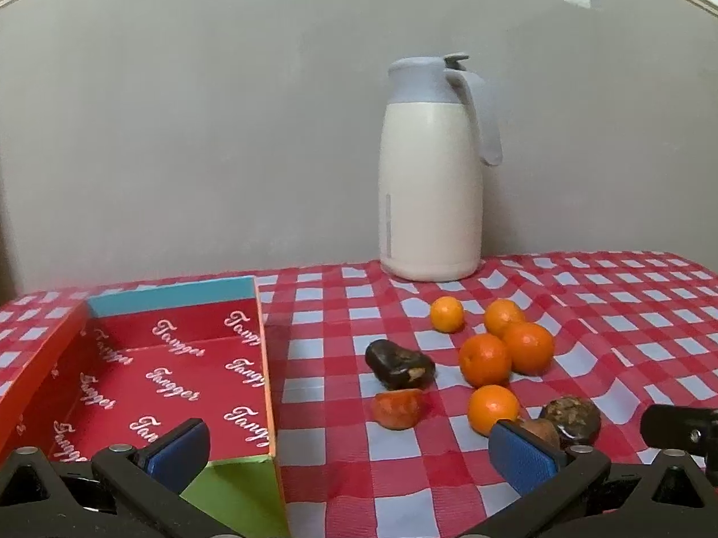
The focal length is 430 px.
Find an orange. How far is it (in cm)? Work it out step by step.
Position in the image: (505, 351)
Opposite edges: (458, 362), (510, 358)
Size in pixels = √((510 - 458)² + (362 - 358)²) = 52 px
True size ≈ 3.7 cm
Distance from the camera = focal length × true size / size in pixels = 430 × 3.7 / 52 = 30.6 cm
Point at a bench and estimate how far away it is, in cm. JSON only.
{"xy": [636, 325], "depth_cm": 37.0}
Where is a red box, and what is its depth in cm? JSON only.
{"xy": [151, 381], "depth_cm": 31.5}
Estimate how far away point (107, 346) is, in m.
0.356
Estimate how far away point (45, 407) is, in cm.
23.8
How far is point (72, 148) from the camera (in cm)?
51.4
